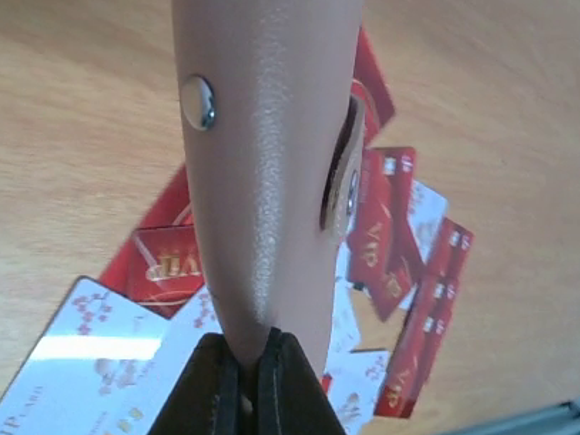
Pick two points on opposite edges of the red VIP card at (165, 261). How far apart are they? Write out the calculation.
True span ≈ 4.4 cm
Endpoints: (165, 228), (165, 315)
Span in the image = 315 - 228 = 87 px
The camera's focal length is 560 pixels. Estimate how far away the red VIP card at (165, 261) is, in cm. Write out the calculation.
Distance from the camera = focal length * true span / span in the image = 560 * 4.4 / 87 = 28.3 cm
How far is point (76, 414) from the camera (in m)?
0.25
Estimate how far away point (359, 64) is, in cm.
32.5
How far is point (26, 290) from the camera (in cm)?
22.8
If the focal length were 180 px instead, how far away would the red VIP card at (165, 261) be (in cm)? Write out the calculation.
Distance from the camera = focal length * true span / span in the image = 180 * 4.4 / 87 = 9.1 cm
